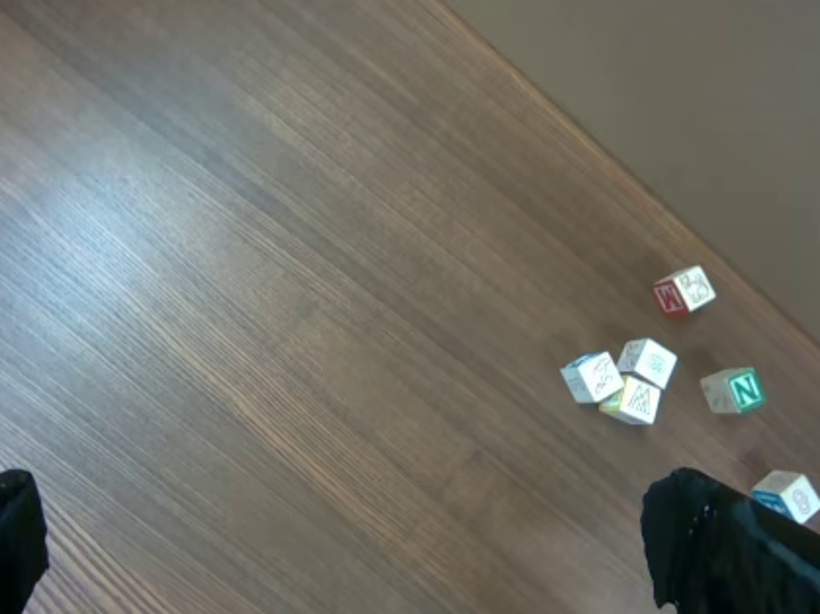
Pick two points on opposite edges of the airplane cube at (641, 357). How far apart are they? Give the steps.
Actual size ≈ 4.1 cm
Endpoints: (623, 350), (671, 370)
Size in pixels = √((671 − 623)² + (370 − 350)²) = 52 px
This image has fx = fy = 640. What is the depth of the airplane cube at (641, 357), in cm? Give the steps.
Distance = focal length × actual size / size in pixels = 640 × 4.1 / 52 = 50.5 cm
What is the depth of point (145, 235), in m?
0.473
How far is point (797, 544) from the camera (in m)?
0.069
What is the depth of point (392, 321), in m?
0.496
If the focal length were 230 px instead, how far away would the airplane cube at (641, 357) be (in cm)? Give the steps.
Distance = focal length × actual size / size in pixels = 230 × 4.1 / 52 = 18.1 cm
